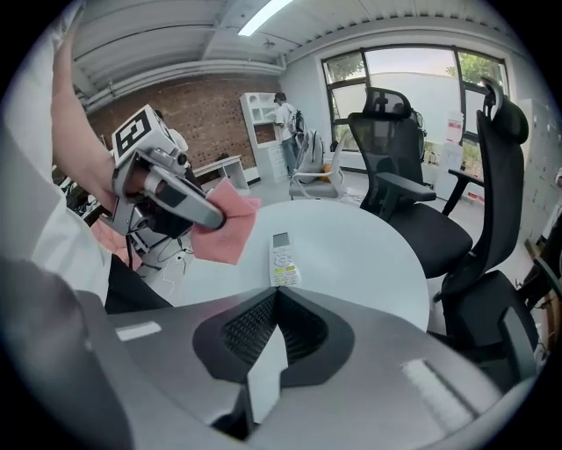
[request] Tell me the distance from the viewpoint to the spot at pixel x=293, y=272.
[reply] 20.6 centimeters
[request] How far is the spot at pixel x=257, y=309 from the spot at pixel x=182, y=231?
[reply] 15.0 centimeters
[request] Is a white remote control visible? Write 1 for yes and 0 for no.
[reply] 1
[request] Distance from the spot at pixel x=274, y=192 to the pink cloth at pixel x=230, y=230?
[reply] 247.3 centimeters
